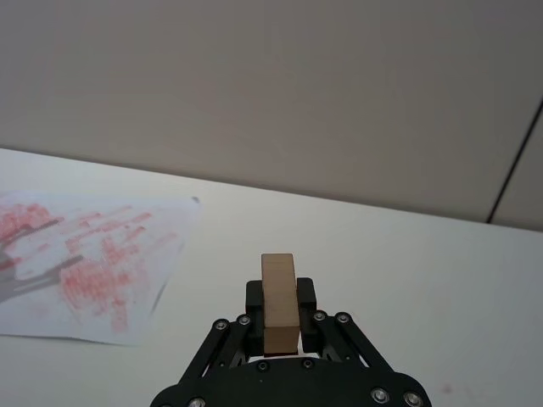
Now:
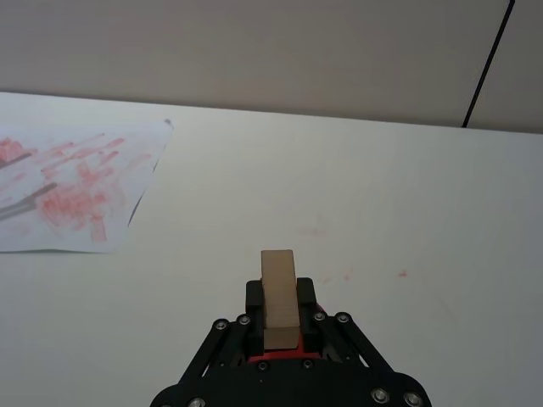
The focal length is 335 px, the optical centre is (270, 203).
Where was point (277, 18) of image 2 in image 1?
[312, 113]
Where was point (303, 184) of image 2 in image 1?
[332, 279]
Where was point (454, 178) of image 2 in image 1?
[487, 283]
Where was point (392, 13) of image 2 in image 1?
[424, 119]
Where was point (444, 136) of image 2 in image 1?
[472, 234]
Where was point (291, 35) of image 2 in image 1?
[324, 129]
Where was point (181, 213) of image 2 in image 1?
[208, 303]
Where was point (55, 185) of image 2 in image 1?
[79, 259]
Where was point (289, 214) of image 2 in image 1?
hidden
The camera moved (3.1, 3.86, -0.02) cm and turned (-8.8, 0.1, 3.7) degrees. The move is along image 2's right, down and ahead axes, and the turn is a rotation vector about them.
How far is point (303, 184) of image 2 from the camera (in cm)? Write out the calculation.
Match in image 1: (332, 279)
Lens distortion: small
Without the rotation = (332, 279) rotated by (8.8, -0.1, -3.7) degrees = (333, 222)
Disparity in y = 222 - 184 = 38 px
Pixels from centre = 222 - 203 = 19 px
Depth = (focal length × move down - pixels from centre × move ahead) / disparity = (335 × 3.86 - 19 × (-0.02)) / 38 = (1293.1 - (-0.38)) / 38 = 1293.48 / 38 = 34.0 cm
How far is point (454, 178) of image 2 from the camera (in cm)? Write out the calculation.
Match in image 1: (487, 283)
Lens distortion: small
Without the rotation = (487, 283) rotated by (8.8, -0.1, -3.7) degrees = (485, 216)
Disparity in y = 216 - 178 = 38 px
Pixels from centre = 216 - 203 = 13 px
Depth = (focal length × move down - pixels from centre × move ahead) / disparity = (335 × 3.86 - 13 × (-0.02)) / 38 = (1293.1 - (-0.26)) / 38 = 1293.36 / 38 = 34.0 cm
